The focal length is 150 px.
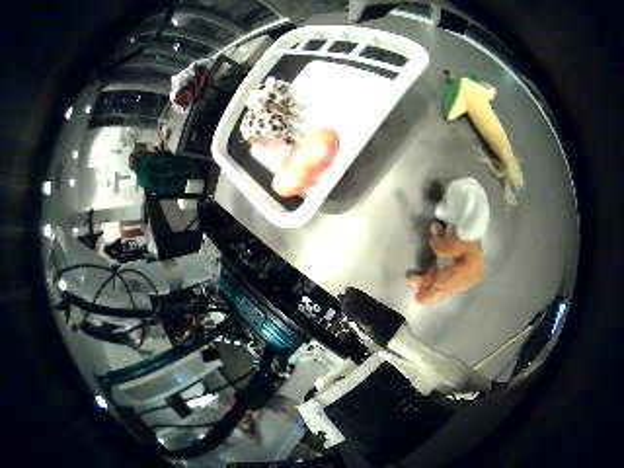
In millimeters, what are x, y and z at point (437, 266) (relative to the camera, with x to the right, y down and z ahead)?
(207, 58, 183)

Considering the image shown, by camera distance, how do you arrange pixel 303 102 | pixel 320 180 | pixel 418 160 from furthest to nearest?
pixel 303 102, pixel 418 160, pixel 320 180

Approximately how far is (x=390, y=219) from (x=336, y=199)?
0.368 feet

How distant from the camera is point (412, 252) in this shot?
0.231 meters

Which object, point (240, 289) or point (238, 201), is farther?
point (238, 201)

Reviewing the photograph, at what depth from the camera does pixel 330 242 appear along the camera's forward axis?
0.307 m

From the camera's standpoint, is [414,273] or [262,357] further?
[262,357]

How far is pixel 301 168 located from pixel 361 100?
0.745ft

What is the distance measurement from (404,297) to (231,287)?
0.469 metres

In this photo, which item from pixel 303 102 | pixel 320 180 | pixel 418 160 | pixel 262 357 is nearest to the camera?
pixel 320 180

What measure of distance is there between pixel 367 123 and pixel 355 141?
2.5cm

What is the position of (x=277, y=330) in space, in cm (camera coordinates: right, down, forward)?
(-8.2, 26.7, 33.9)

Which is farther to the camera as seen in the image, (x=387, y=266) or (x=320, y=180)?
(x=387, y=266)

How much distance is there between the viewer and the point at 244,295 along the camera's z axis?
378mm

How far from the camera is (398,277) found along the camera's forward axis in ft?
0.808

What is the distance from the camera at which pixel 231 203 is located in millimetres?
458

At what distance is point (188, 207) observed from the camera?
164.8cm

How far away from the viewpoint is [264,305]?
352 millimetres

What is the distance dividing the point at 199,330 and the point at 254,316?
31.5 cm

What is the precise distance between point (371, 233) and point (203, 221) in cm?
150.9

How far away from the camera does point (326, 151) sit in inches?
5.63

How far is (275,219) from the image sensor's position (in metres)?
0.211

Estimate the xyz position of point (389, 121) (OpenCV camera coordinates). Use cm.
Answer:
(15.4, -20.9, 21.7)
